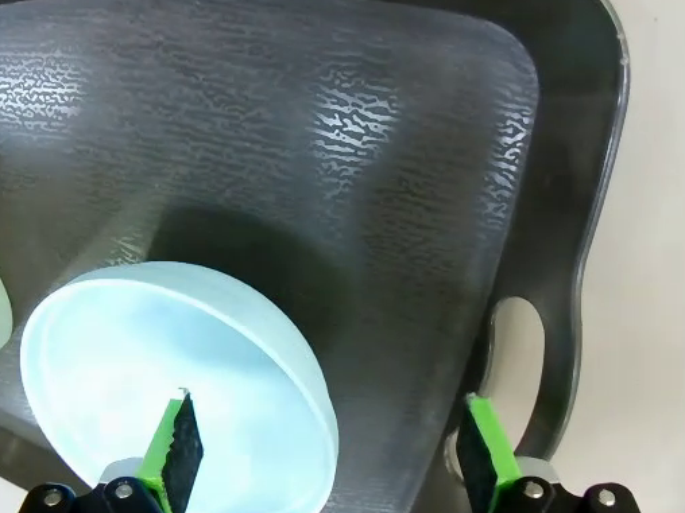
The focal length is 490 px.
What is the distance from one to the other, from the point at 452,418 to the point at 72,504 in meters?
0.146

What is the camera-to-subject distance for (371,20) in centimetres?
13.6

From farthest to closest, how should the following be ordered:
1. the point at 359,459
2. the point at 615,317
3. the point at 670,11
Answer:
the point at 359,459, the point at 615,317, the point at 670,11

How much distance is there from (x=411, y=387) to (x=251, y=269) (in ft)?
0.251

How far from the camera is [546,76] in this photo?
5.19 inches

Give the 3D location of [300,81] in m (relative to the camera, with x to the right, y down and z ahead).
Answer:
(-0.013, -0.055, 0.147)

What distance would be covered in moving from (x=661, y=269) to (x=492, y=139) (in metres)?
0.083

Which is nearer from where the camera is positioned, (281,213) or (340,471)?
(281,213)

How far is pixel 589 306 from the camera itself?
0.165 m

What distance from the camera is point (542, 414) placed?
0.479 feet

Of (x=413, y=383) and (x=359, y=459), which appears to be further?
(x=359, y=459)

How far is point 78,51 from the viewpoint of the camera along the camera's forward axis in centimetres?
15.1

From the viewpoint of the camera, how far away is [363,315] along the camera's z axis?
0.176m

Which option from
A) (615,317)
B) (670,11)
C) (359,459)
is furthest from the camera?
(359,459)

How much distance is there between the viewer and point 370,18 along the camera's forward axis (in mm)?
136

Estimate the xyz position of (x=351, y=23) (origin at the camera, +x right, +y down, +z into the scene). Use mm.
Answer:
(3, -71, 137)

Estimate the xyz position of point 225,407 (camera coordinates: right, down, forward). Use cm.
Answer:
(-4.3, 5.6, 17.3)

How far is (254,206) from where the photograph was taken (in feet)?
0.543

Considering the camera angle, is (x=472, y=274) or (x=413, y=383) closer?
(x=472, y=274)

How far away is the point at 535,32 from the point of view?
125mm

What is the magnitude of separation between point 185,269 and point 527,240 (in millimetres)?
104

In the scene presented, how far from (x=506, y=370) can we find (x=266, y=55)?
0.471 feet

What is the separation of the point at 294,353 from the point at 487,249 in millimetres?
76
